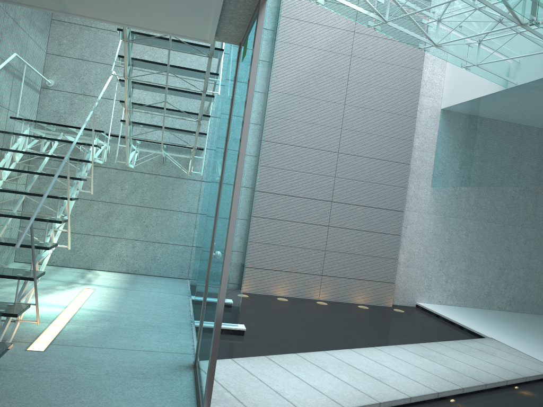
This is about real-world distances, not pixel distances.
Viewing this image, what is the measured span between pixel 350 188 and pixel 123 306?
3137 mm

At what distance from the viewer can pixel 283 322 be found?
4.53 metres

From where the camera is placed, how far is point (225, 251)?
2.15 metres

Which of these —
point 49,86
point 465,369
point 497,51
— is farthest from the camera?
point 49,86

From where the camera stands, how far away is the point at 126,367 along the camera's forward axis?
275 centimetres

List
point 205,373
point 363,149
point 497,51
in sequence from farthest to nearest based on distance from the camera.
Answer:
point 363,149
point 497,51
point 205,373

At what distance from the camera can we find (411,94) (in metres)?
6.13

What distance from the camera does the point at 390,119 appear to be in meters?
6.06

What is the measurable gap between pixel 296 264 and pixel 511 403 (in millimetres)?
2984

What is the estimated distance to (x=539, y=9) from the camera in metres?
3.51

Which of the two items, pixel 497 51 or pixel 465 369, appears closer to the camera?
pixel 465 369

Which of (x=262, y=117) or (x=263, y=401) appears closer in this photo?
(x=263, y=401)

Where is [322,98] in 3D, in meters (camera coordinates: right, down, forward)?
(0.64, -1.11, 5.89)

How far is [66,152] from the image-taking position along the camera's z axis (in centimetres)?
546

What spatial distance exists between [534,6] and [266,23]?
206 cm

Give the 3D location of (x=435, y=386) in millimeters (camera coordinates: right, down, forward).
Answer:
(1100, 1333, 3149)

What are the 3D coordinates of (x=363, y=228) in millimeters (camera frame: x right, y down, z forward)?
(1174, 529, 5996)

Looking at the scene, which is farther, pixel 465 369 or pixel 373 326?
pixel 373 326

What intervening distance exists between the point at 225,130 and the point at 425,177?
3932 millimetres

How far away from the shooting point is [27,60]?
4860 millimetres

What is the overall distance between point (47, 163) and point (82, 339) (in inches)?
116

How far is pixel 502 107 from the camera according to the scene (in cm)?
516

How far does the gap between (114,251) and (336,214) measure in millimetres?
2727
